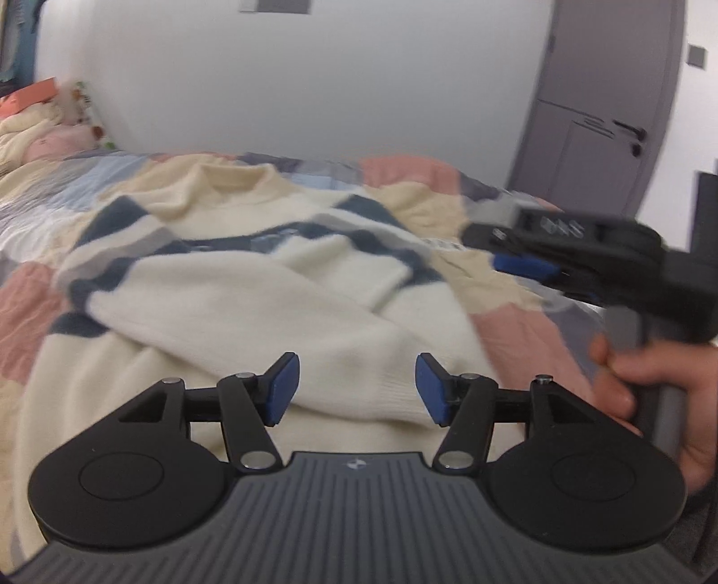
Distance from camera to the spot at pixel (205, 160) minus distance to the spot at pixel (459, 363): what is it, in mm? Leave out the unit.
373

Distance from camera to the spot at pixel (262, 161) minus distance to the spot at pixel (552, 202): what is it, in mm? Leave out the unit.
-637

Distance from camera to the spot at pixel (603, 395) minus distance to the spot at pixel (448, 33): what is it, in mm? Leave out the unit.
-1125

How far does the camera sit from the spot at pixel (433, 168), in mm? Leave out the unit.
734

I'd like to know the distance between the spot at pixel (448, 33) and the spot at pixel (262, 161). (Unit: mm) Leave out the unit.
1269

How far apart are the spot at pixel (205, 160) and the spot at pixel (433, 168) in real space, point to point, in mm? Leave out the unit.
517

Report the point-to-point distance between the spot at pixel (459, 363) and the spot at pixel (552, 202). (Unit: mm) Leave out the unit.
1420

